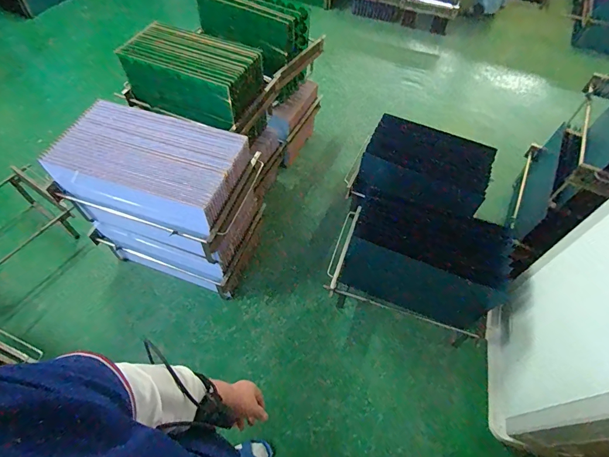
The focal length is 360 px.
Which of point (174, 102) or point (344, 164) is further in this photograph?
point (344, 164)

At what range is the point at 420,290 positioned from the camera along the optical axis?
5.438ft

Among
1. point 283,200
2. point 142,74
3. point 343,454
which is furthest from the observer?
point 283,200

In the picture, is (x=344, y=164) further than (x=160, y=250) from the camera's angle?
Yes

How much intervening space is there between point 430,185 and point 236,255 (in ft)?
3.071

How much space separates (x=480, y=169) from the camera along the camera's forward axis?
1626 millimetres

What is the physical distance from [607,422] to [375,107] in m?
2.201

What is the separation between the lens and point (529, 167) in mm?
2042

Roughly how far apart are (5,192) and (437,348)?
2.220 metres

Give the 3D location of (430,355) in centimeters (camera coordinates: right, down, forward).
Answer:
(52.6, 53.0, 153.7)

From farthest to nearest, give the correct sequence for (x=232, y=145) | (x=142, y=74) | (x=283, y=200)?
(x=283, y=200), (x=142, y=74), (x=232, y=145)

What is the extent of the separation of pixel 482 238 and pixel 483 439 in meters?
0.797

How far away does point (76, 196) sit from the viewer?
126.7cm

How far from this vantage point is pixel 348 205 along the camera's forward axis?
71.11 inches

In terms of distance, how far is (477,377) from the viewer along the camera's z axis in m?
1.545

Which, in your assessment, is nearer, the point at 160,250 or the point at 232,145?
the point at 232,145

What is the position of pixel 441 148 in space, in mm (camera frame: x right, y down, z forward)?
(624, -366, 1684)

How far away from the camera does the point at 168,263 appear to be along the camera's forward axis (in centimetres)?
160.5

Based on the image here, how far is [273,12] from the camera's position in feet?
5.301

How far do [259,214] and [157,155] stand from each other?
0.523 meters

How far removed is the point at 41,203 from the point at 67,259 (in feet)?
1.326

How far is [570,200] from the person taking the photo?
1.429 metres

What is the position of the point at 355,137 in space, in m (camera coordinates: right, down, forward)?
(0.310, -0.552, 2.223)
